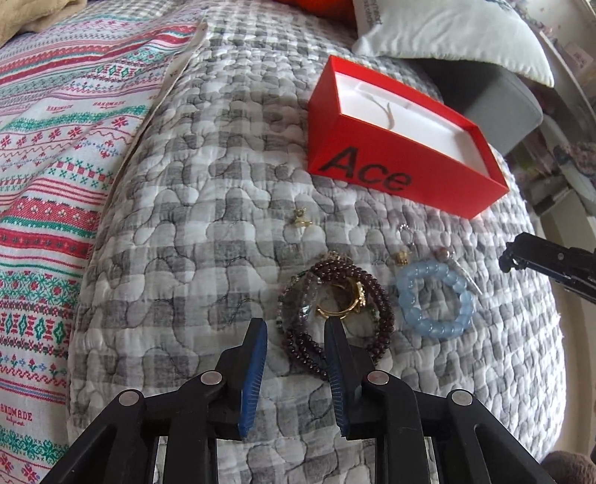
far object the spot at (x=315, y=115) vs the gold earring at (x=300, y=220):
the spot at (x=315, y=115)
distance the gold earring at (x=300, y=220) to the spot at (x=495, y=324):
20 centimetres
the spot at (x=146, y=455) distance from viewpoint:
5 centimetres
the red box at (x=395, y=164) range from camera:
18 centimetres
